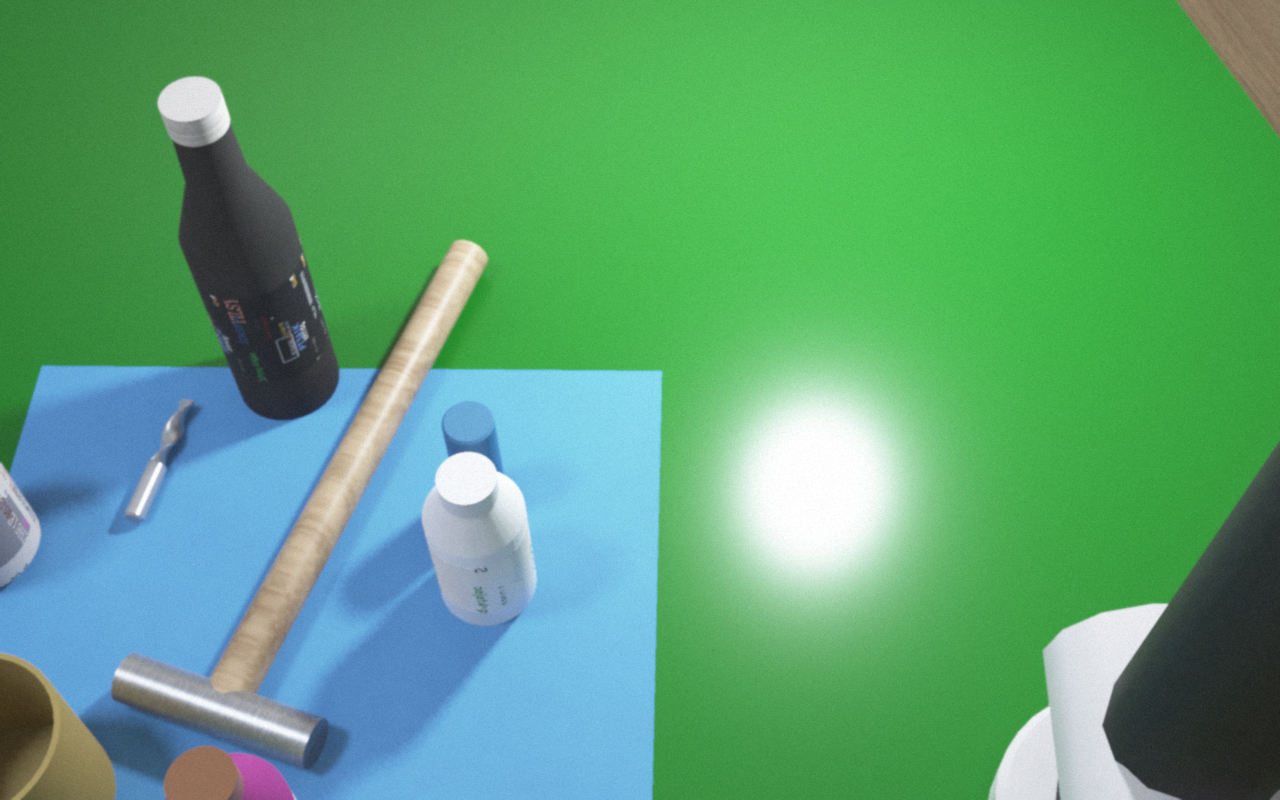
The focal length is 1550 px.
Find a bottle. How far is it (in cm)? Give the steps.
Pixel: (247, 262)
Edge pixels: (190, 268), (295, 226)
Apparent size = √((295 − 190)² + (268 − 226)²) = 113 px
True size ≈ 5.8 cm
Distance = focal length × true size / apparent size = 1550 × 5.8 / 113 = 79.6 cm
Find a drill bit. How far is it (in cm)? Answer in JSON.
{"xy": [157, 466], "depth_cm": 88.3}
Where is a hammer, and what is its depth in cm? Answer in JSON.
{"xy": [305, 554], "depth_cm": 83.3}
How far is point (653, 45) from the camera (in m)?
1.087
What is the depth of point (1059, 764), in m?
0.679
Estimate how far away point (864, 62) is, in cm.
107.3
